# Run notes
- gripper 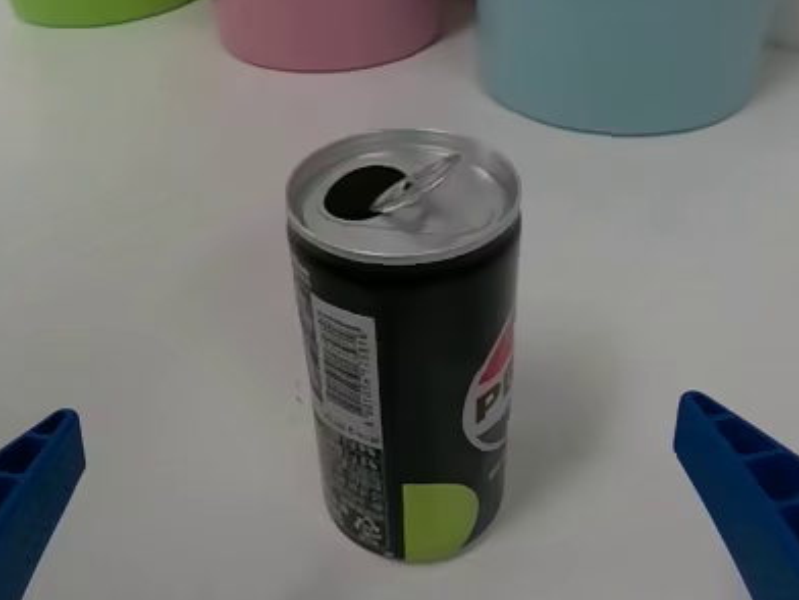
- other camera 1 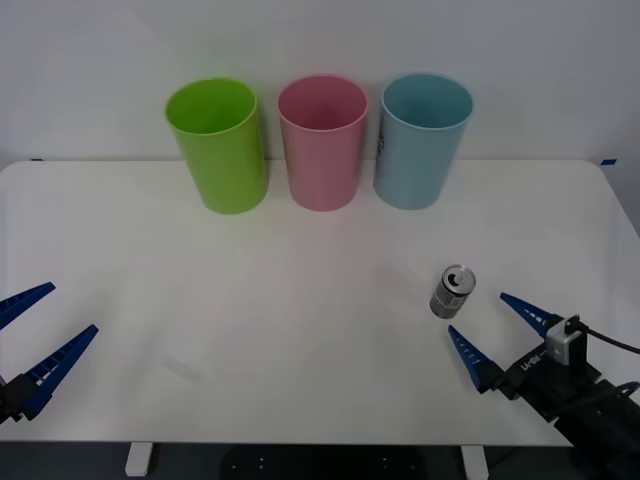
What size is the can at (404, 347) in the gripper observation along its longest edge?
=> Approx. 11.1 cm
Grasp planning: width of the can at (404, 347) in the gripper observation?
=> Approx. 4.7 cm
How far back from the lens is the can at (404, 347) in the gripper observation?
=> Approx. 16.6 cm
